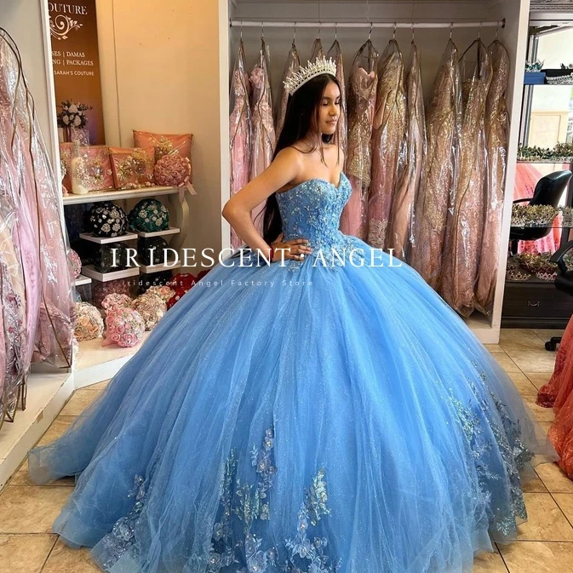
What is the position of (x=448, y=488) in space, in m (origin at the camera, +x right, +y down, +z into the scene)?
(0.43, 0.54, 1.71)

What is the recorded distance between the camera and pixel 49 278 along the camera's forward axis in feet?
8.63

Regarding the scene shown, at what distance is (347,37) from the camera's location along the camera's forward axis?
3668mm

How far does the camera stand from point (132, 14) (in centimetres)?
384

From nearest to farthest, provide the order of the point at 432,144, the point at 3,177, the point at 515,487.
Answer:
the point at 515,487
the point at 3,177
the point at 432,144

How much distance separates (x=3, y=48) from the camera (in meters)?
2.46

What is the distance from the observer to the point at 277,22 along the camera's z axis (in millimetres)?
3432

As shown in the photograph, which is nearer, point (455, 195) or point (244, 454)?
point (244, 454)

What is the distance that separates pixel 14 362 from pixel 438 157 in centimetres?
234

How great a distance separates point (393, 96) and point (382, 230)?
70 cm

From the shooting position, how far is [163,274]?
3918 millimetres

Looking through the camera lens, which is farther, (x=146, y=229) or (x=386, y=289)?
(x=146, y=229)

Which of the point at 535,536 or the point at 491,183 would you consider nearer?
the point at 535,536

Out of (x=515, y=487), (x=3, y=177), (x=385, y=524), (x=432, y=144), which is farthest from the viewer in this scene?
(x=432, y=144)

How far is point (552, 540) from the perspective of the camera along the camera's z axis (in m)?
2.00

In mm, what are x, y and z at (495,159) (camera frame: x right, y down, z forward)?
(1109, -671, 3437)

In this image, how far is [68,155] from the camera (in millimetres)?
3469

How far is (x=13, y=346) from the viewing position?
230cm

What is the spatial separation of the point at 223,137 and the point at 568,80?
2079mm

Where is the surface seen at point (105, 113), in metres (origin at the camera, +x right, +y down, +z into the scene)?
(-1.12, -1.07, 3.97)

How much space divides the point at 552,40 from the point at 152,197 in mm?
2532

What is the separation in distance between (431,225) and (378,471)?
210cm

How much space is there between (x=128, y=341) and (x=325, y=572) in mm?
1938
